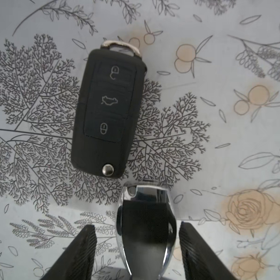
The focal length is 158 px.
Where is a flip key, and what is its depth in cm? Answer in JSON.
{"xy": [107, 111], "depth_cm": 8.1}
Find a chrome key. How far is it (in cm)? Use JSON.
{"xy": [147, 218], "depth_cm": 8.4}
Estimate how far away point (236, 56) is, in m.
0.088
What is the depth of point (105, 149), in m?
0.084
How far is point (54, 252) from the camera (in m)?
0.115
